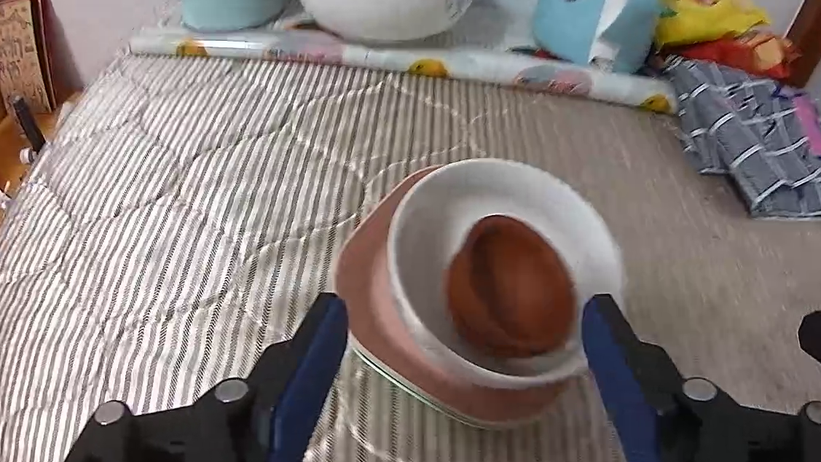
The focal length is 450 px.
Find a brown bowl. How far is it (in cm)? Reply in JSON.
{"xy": [509, 286], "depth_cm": 22.2}
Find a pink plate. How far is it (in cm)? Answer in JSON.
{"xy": [371, 300], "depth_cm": 21.2}
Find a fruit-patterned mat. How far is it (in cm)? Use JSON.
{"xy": [400, 56], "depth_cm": 40.9}
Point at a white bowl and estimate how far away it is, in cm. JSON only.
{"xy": [422, 235], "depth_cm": 21.2}
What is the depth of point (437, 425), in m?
0.217
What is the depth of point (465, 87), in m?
0.428
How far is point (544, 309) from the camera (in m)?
0.223
